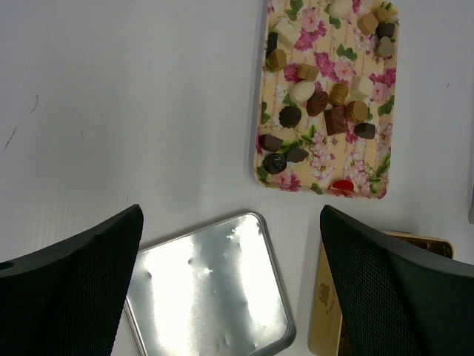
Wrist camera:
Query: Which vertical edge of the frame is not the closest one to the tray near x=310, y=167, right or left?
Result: Left
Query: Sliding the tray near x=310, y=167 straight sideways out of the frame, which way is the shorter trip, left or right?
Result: Right
